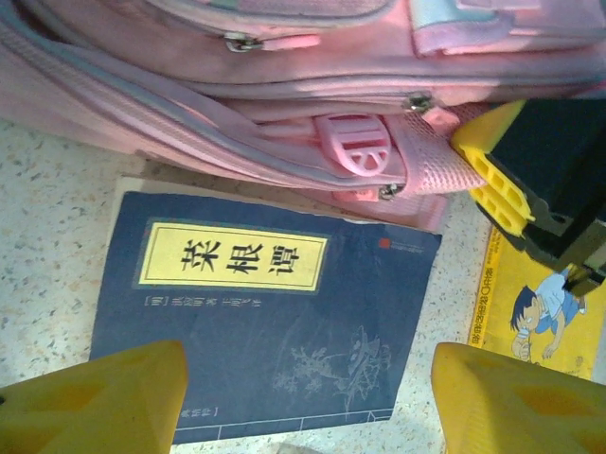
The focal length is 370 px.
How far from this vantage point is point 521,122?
0.17 meters

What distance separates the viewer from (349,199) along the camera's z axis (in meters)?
0.21

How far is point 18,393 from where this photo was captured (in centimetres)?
6.5

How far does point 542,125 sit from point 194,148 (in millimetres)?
156

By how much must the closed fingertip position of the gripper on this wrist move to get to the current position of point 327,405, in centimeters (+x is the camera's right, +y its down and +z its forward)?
(1.3, 7.4, 12.9)

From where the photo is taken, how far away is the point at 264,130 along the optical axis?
163mm

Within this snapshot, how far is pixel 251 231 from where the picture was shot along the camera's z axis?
175 millimetres

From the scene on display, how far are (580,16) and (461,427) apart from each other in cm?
24.4

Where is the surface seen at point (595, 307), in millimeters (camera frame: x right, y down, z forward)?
(259, 72, 323)

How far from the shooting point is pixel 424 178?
18.6 cm

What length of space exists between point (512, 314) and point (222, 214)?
24.4 cm

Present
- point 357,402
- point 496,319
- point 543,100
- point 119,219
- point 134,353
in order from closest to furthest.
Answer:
point 134,353 < point 119,219 < point 543,100 < point 357,402 < point 496,319

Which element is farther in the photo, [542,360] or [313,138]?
[542,360]

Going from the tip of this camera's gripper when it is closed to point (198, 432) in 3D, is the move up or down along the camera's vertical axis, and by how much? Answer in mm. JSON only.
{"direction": "down", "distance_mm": 72}

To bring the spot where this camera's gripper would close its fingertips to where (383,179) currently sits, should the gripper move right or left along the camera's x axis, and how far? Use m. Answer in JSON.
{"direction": "right", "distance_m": 0.038}

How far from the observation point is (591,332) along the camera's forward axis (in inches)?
12.78

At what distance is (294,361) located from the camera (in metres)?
0.21

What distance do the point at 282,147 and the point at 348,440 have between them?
197mm

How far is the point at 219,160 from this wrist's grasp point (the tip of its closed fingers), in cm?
9.5

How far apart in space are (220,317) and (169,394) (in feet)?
0.32

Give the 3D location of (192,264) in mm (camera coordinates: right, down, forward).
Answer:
(-49, 17, 165)

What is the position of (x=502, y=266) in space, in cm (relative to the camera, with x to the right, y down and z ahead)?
(15.0, 3.0, 27.5)

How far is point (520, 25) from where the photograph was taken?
19.1cm

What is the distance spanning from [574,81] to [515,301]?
161 mm

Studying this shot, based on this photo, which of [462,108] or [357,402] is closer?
[462,108]

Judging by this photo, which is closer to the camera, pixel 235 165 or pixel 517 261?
pixel 235 165

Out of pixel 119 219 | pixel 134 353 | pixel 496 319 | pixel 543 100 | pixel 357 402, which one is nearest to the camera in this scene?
pixel 134 353
